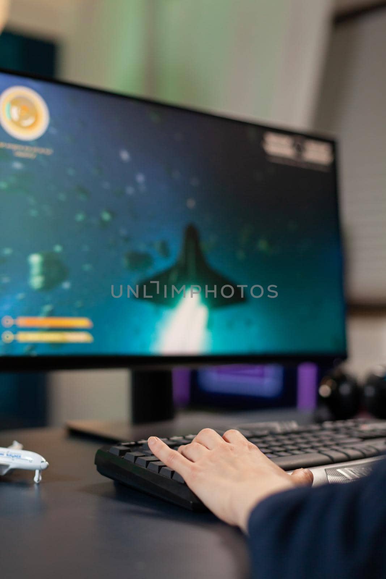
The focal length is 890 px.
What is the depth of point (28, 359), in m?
1.21
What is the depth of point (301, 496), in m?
0.80
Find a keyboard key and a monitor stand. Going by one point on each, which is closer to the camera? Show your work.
Keyboard key: at (302, 461), depth ≈ 98.5 cm
Monitor stand: at (147, 412), depth ≈ 140.7 cm
Depths: 98.5 < 140.7
Closer: keyboard key
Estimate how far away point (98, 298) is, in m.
1.27
